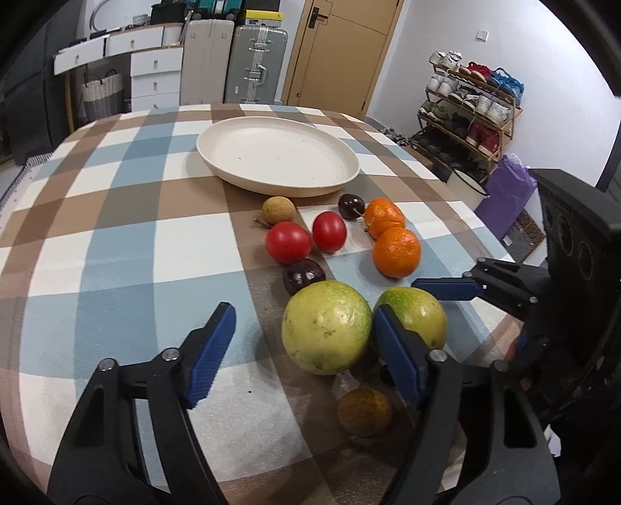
i need the depth for the greener guava at column 326, row 327
Measure in cm. 10.8 centimetres
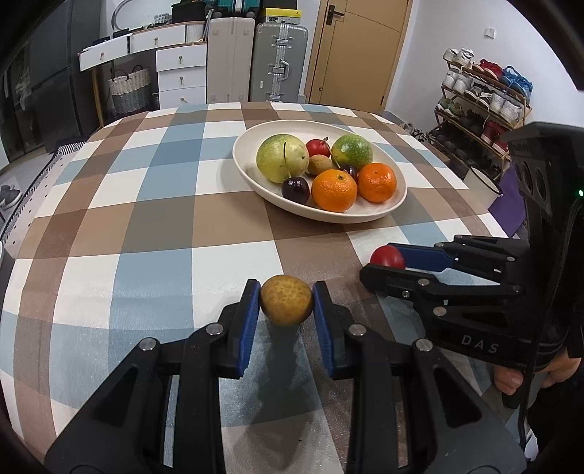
i need the depth for the red fruit at column 386, row 256
Measure in cm. 16.6 centimetres
